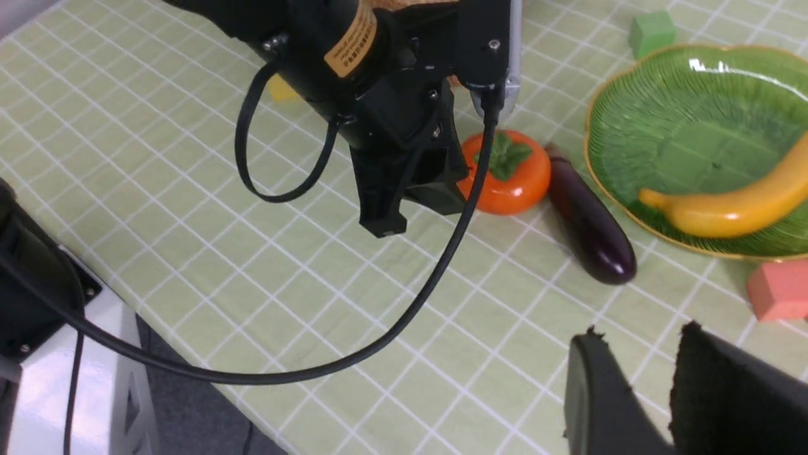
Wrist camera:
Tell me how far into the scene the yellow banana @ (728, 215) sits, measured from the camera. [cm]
The yellow banana @ (728, 215) sits about 47.2 cm away.

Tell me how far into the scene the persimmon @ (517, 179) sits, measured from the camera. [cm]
The persimmon @ (517, 179) sits about 49.2 cm away.

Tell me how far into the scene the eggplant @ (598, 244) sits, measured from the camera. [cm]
The eggplant @ (598, 244) sits about 47.0 cm away.

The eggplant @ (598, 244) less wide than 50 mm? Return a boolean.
true

